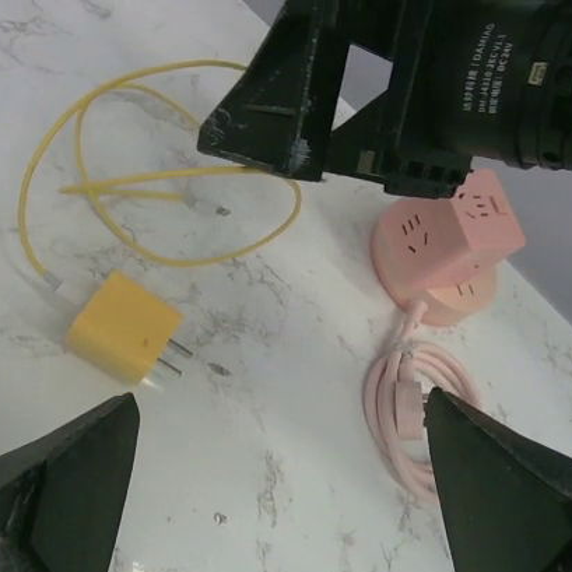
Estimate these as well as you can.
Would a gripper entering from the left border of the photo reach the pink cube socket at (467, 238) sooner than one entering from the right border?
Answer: no
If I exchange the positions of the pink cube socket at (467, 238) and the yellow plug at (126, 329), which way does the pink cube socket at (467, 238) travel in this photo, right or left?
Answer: left
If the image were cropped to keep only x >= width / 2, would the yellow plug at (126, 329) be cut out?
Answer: yes
